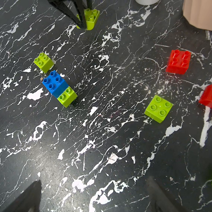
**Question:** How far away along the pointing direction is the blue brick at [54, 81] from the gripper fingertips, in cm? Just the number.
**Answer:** 15.8

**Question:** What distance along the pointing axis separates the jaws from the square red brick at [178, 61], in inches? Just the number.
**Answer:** 7.2

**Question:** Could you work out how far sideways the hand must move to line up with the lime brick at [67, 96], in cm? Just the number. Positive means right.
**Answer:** -5.1

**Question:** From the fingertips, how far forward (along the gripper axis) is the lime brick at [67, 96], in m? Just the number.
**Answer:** 0.156

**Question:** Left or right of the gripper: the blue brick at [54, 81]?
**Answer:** left

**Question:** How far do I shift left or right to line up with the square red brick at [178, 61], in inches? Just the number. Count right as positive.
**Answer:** +5.8

